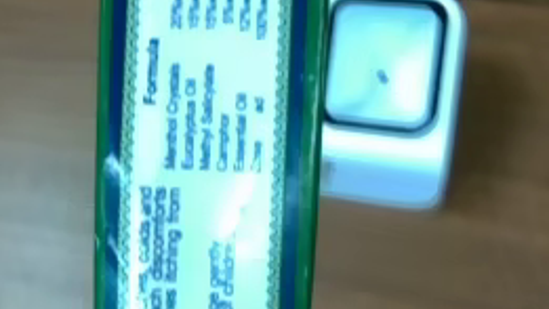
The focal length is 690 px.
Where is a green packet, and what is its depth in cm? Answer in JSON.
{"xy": [213, 7], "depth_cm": 7.5}
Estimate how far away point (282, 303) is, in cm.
7.7
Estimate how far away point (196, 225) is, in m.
0.08
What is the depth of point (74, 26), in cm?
57.4
